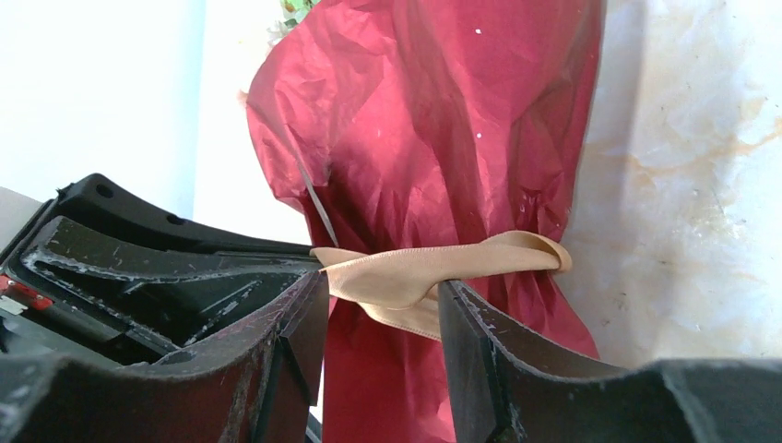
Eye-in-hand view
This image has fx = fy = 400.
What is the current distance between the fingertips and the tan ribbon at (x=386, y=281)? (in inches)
Approximately 0.3 inches.

